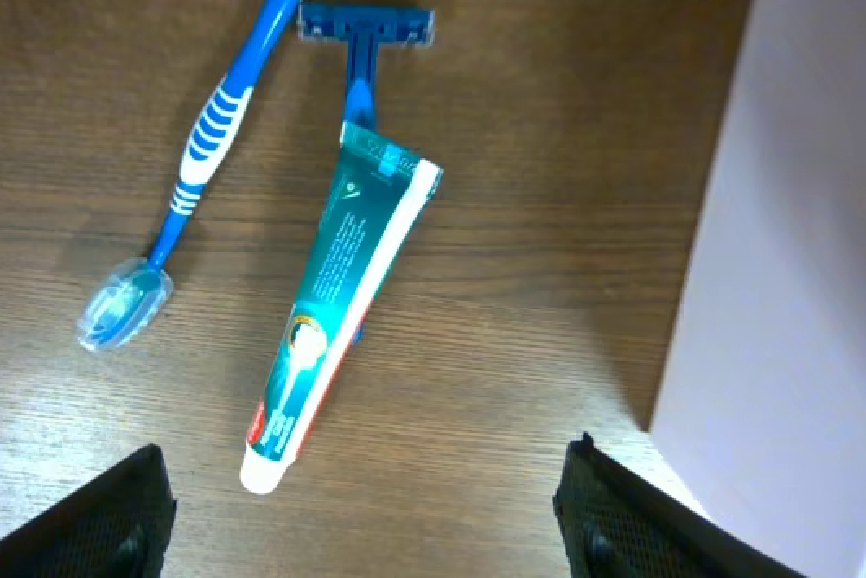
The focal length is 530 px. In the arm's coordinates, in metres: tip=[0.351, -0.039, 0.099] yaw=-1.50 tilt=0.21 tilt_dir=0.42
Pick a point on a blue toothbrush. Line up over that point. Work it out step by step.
Blue toothbrush: at (131, 295)
Spot straight below the gripper: (389, 303)
Error right in the image ≈ -0.089 m
Error up in the image ≈ 0.006 m
Image right, in the arm's axes = (cos(yaw), sin(yaw)) = (cos(-1.50), sin(-1.50)) = (0.071, -0.997)
Image up, in the arm's axes = (-sin(yaw), cos(yaw)) = (0.997, 0.071)
Move = error right × image right + error up × image up = -0.089 × (0.071, -0.997) + 0.006 × (0.997, 0.071) = (0.000, 0.089) m
Target = tip + move = (0.351, -0.039) + (0.000, 0.089) = (0.351, 0.050) m
Distance to move = √(0.000² + 0.089²) = 0.089 m
Lined up before moving (within 0.02 m)? 0.089 ≥ 0.02, so no
